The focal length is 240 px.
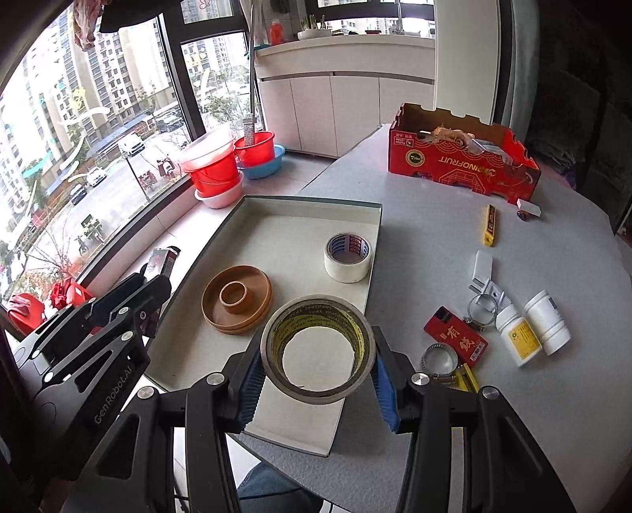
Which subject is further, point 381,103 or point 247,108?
point 247,108

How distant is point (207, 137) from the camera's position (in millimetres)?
1074

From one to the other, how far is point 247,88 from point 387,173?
152.9cm

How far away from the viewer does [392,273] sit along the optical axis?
0.276 m

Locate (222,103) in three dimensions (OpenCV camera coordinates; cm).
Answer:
(-66.1, -113.6, 128.3)

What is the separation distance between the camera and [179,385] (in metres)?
0.206

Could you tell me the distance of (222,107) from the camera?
129.5 centimetres

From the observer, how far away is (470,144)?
37.0 cm

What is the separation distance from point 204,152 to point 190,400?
4.319ft

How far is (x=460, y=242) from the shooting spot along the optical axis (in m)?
0.295

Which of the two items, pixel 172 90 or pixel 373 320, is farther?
pixel 172 90

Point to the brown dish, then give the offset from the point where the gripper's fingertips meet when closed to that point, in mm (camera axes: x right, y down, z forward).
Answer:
(236, 298), offset (-93, -5, 131)

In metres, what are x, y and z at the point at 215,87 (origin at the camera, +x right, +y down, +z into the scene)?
(-0.689, -1.212, 1.170)

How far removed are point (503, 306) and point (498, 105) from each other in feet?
3.132

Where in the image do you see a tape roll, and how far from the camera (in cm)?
[318, 349], 22.6 cm

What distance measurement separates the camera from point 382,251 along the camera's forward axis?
11.78 inches

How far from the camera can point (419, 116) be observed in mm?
482

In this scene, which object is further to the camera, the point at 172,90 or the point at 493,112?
the point at 172,90

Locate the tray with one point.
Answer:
(309, 253)

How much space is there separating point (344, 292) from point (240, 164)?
4.757 ft
